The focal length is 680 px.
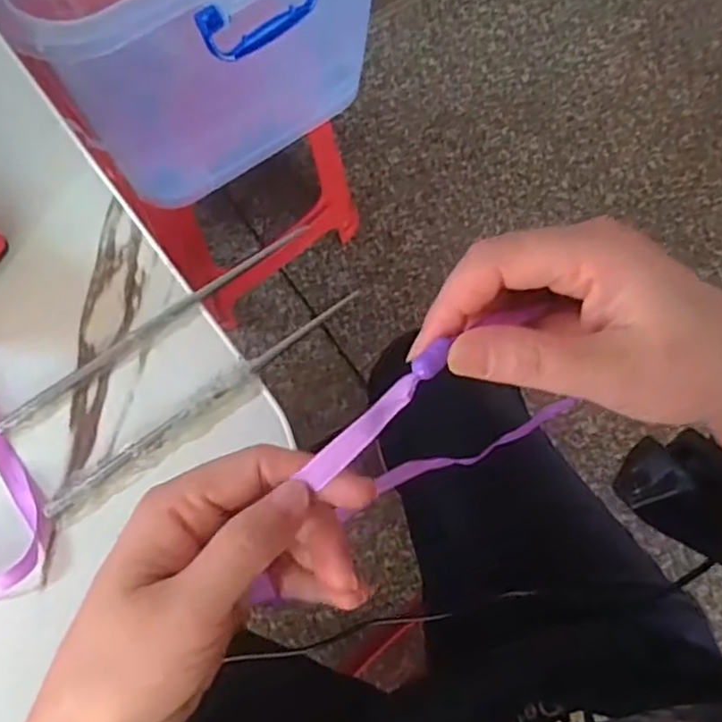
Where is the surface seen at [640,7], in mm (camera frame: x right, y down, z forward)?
(513, -648, 1244)

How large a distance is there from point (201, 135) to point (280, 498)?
22.12 inches

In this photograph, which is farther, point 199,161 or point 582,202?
point 582,202

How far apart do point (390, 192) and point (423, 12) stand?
38.0cm

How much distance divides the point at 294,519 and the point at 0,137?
0.30 m

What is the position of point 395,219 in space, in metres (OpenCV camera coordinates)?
(0.059, -0.238, 1.151)

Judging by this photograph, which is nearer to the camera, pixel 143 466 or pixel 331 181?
pixel 143 466

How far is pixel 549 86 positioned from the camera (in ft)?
3.97

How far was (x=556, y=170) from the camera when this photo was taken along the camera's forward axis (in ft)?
3.83

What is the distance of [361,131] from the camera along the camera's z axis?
47.20 inches

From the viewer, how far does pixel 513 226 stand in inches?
45.23

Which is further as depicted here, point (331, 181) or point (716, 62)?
point (716, 62)

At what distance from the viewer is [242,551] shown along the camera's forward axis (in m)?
0.22

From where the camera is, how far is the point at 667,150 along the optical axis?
1.17m

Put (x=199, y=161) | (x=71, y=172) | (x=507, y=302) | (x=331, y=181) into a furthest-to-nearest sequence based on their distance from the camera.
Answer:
(x=331, y=181), (x=199, y=161), (x=71, y=172), (x=507, y=302)

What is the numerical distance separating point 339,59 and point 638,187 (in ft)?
2.24

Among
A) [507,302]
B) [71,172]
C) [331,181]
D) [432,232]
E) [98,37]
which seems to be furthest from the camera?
[432,232]

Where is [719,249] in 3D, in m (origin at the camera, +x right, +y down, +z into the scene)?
(0.599, -0.185, 1.127)

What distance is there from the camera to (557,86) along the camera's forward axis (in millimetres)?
1209

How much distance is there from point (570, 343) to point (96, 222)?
27.5 cm

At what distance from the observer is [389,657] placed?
969 millimetres

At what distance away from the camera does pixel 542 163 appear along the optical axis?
1.17m

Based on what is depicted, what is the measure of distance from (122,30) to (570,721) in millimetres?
483
